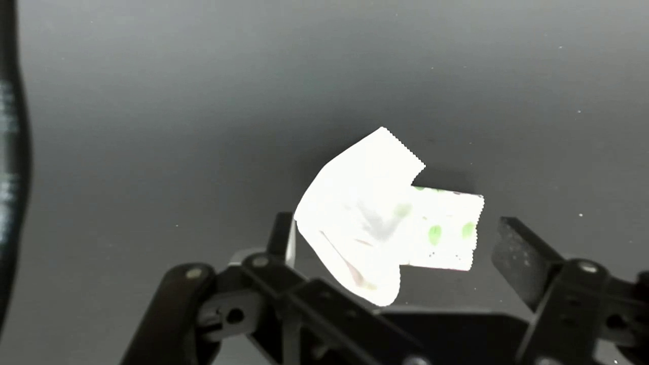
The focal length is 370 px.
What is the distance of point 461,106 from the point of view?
11.78 inches

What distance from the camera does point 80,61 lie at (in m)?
0.298

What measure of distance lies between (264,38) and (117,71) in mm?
123

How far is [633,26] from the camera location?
0.276 metres

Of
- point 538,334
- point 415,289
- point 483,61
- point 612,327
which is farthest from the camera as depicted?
point 415,289

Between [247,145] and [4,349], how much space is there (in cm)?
36.2

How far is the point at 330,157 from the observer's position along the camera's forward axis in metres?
0.318

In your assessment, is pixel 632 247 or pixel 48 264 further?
pixel 48 264

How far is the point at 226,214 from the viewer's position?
33.9cm

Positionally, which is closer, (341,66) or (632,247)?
(341,66)

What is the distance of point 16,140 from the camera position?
323mm

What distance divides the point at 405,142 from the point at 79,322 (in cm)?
37.7

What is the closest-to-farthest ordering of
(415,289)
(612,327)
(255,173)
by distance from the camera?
(612,327), (255,173), (415,289)

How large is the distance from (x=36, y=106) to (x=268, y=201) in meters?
0.208

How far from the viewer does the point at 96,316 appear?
0.384 m

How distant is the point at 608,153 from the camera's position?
1.009 ft

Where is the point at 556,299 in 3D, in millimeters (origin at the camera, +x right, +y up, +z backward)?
(57, -29, -92)

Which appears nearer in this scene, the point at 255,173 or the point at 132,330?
the point at 255,173

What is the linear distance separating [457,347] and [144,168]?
31.2 centimetres

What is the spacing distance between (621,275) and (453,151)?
7.97 inches

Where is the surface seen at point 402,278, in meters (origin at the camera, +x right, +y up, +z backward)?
(0.072, -0.090, -0.354)

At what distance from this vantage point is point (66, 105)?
0.311 metres

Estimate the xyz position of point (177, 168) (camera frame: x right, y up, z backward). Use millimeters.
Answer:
(-131, 14, -326)
